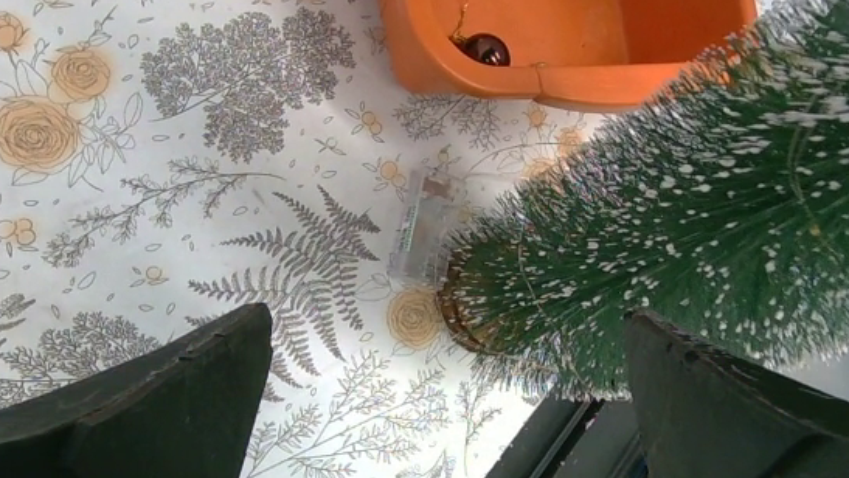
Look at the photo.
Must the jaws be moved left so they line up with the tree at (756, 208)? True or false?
False
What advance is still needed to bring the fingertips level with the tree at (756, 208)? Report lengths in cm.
Approx. 3 cm
